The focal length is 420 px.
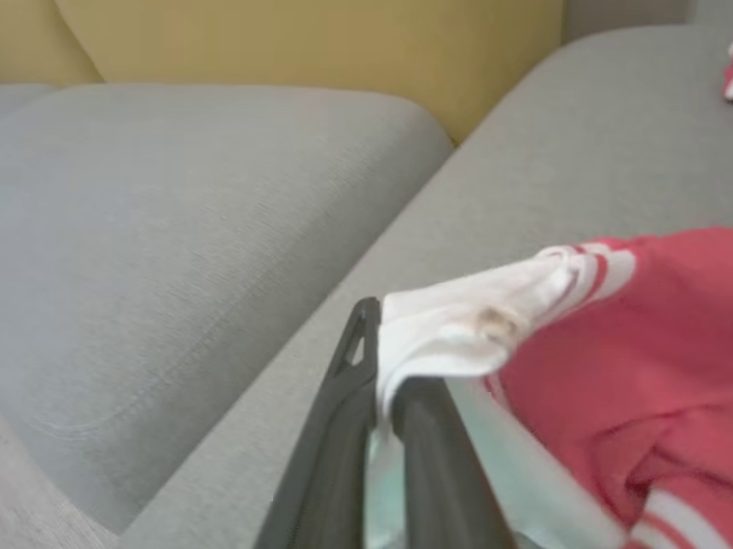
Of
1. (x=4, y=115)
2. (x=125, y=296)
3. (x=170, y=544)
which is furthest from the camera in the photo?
(x=4, y=115)

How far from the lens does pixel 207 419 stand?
32.6 centimetres

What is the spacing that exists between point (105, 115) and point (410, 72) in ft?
1.80

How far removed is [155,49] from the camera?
897mm

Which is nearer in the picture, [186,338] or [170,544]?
[170,544]

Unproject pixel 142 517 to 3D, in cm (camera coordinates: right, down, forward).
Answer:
(-11.8, 12.9, 21.7)

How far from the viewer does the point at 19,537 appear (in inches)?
23.90

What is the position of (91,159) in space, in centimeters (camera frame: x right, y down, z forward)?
(-38.1, -15.9, 58.3)

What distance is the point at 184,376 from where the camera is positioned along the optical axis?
0.32m

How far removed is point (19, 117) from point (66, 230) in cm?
71.5

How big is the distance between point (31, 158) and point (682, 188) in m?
0.85

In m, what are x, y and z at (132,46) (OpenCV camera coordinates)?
(-0.527, -0.516, 0.945)

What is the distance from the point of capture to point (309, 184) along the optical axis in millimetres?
431

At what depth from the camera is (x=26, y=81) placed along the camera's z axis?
4.658ft

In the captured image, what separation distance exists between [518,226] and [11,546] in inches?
32.93

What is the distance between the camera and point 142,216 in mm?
432

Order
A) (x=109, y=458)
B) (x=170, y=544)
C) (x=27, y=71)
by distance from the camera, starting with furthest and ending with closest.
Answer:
(x=27, y=71) > (x=109, y=458) > (x=170, y=544)

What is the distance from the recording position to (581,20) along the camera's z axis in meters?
0.67

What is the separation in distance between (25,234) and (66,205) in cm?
5.3

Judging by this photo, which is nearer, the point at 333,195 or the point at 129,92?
the point at 333,195

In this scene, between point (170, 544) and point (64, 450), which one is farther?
point (64, 450)

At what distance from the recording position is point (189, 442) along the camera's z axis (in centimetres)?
31.9

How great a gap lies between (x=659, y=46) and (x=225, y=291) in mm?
502
